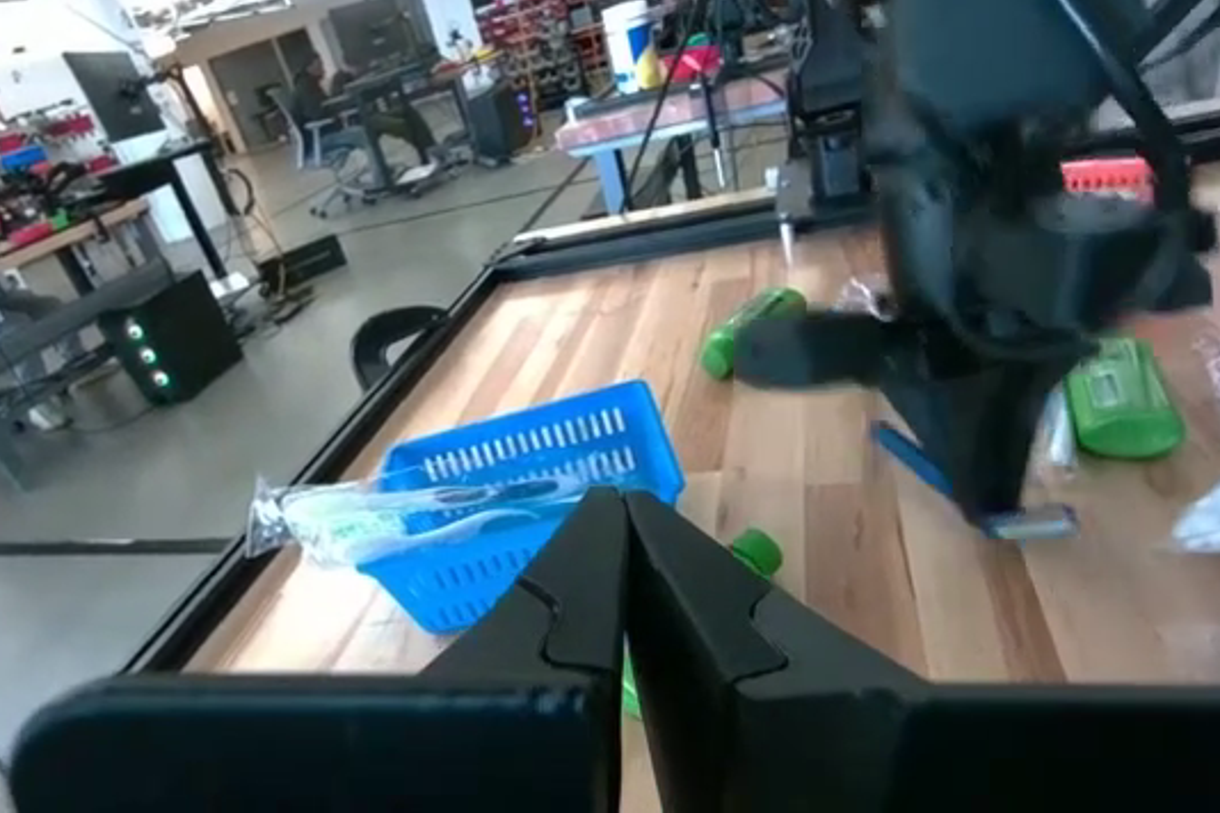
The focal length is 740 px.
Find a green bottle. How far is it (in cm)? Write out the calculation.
Pixel: (1127, 421)
Edges: (1074, 423), (1165, 383)
Size in the image = √((1165 - 1074)² + (423 - 383)²) = 99 px
Physical size ≈ 4.4 cm
Distance from the camera = focal length × physical size / size in the image = 740 × 4.4 / 99 = 32.9 cm
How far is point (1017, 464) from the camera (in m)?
0.302
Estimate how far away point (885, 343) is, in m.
0.293
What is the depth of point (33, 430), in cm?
361.5
